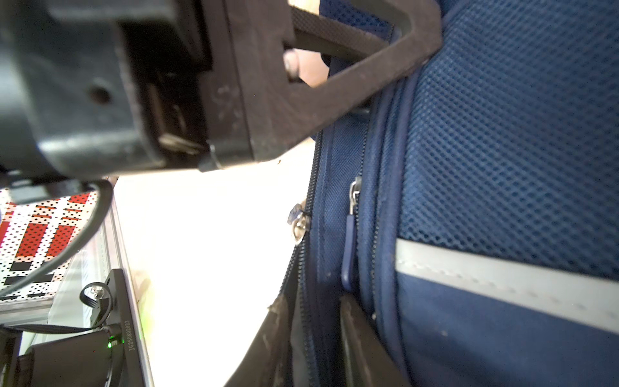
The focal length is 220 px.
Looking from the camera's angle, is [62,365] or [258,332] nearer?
[258,332]

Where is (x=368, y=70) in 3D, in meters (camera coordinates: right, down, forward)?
(0.020, -0.038, 0.072)

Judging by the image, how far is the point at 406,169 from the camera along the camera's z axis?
7.7 centimetres

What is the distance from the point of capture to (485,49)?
6.8cm

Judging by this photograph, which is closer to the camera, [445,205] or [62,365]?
[445,205]

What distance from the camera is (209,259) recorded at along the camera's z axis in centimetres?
19.3

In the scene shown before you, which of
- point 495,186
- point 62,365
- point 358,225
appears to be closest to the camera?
point 495,186

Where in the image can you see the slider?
[299,223]

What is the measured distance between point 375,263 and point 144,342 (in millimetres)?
270

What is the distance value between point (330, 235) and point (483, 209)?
0.170 feet

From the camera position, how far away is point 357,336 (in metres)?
0.070

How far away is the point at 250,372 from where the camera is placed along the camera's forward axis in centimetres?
6.1

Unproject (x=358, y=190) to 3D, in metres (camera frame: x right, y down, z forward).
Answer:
(0.021, -0.001, 0.091)

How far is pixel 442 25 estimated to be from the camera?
8.0cm

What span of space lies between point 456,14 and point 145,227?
357 mm

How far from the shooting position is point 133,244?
298 millimetres

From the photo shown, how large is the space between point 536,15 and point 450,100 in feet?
0.087

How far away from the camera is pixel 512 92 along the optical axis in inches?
2.43
